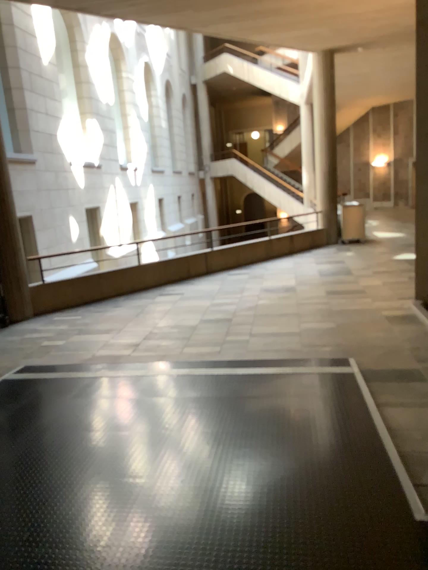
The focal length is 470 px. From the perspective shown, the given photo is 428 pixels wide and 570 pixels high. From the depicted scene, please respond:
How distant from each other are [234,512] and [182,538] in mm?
305

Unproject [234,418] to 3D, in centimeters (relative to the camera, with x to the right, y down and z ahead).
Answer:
(16, 103, 344)

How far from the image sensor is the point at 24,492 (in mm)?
2701

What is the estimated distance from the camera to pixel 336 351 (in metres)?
4.84

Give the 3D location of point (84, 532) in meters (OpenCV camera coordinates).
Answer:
(-0.63, 1.25, 2.30)

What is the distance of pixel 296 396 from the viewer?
3.81 m

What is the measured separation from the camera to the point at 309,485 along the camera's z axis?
257 cm

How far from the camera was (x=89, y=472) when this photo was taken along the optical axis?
2850 millimetres

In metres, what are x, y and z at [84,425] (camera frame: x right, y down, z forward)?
(-0.97, 1.11, 3.51)

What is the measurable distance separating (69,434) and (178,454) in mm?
925

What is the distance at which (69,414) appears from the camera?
3693 mm

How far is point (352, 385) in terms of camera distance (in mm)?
4016

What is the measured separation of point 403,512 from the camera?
91.7 inches

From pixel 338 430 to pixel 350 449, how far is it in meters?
0.27

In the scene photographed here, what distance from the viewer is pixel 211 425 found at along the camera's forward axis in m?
3.35

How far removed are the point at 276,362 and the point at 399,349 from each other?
4.35 feet
